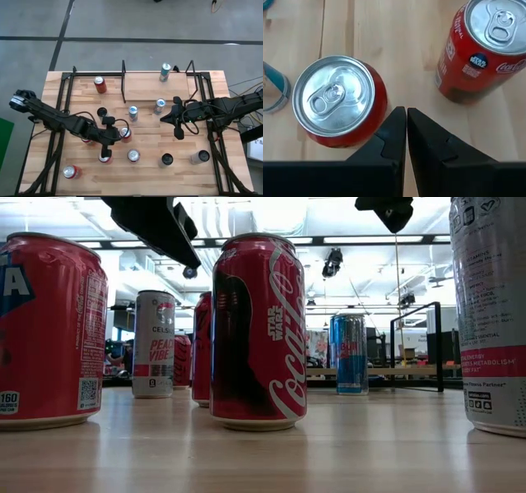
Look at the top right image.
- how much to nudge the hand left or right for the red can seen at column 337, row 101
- Left by 4.1 cm
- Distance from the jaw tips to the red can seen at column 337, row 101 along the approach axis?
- 2.6 cm
